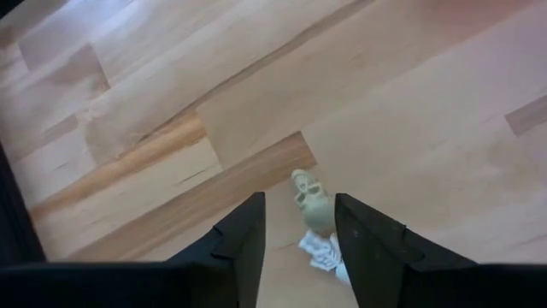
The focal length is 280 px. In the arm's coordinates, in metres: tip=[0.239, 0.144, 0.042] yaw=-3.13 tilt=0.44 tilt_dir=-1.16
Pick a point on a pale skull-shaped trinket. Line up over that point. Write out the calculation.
Pale skull-shaped trinket: at (314, 204)
Where the gripper would land: (308, 196)
Gap right in the image: about 0.003 m
Gap up in the image: about -0.004 m
Image right, in the arm's axes = (cos(yaw), sin(yaw)) = (cos(-3.13), sin(-3.13)) = (-1.000, -0.012)
Image up, in the arm's axes = (-sin(yaw), cos(yaw)) = (0.012, -1.000)
Move = gap right * image right + gap up * image up = 0.003 * (-1.000, -0.012) + (-0.004) * (0.012, -1.000) = (-0.003, 0.004) m
New position = tip + move = (0.239, 0.144) + (-0.003, 0.004) = (0.236, 0.148) m
Distance to move = sqrt((-0.003)^2 + 0.004^2) = 0.005 m
Lined up before moving (within 0.02 m)? 0.005 < 0.02, so yes
